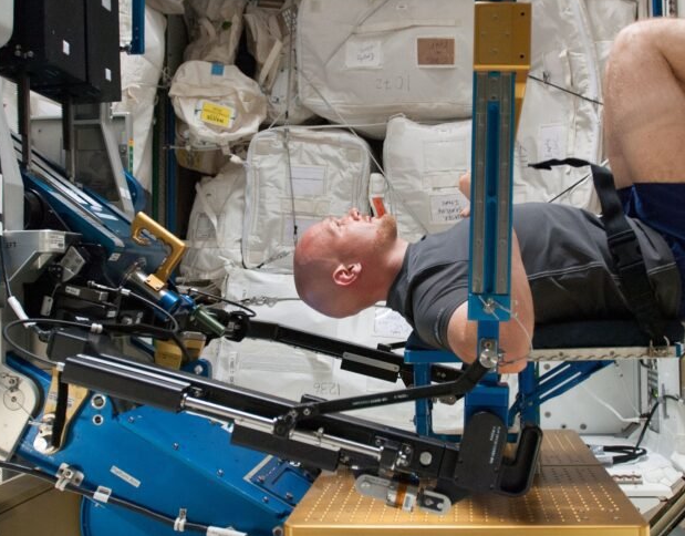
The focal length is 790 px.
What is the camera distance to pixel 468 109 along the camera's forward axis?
14.2ft

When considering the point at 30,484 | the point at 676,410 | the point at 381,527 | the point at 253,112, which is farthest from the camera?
the point at 253,112

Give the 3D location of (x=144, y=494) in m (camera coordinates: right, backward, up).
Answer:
(-0.59, -2.43, -0.68)

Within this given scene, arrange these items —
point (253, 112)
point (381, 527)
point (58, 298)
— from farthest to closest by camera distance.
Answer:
point (253, 112) → point (58, 298) → point (381, 527)

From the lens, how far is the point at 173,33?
15.6ft

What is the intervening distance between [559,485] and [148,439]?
3.90 feet

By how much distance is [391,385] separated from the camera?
404 cm

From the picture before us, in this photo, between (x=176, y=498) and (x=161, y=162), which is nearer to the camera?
(x=176, y=498)

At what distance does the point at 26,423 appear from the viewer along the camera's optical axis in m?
2.32

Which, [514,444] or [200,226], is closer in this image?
[514,444]

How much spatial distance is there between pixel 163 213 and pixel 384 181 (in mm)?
1332

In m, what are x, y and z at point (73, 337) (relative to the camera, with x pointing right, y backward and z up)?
(-0.70, -2.10, -0.18)

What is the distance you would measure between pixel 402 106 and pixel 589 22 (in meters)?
1.07

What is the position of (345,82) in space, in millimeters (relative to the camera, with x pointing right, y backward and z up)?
(19, -4384, 1031)

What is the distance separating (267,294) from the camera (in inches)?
164

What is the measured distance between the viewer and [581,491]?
2163 millimetres

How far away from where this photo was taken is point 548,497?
209cm

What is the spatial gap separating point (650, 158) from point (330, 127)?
2601 millimetres

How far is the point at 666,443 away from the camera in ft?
12.4

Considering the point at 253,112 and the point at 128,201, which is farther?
the point at 253,112

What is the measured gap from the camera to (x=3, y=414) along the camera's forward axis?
91.8 inches

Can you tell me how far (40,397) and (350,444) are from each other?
990mm

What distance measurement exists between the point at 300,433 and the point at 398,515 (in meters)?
0.34
